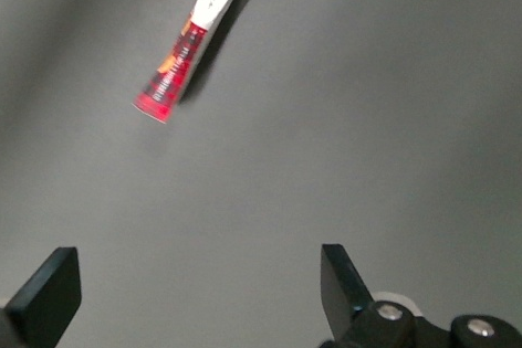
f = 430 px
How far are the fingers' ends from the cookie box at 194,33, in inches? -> ~13.3 in.
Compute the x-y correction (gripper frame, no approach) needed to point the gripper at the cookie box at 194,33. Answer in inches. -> Left 0.9 in and up 3.5 in.
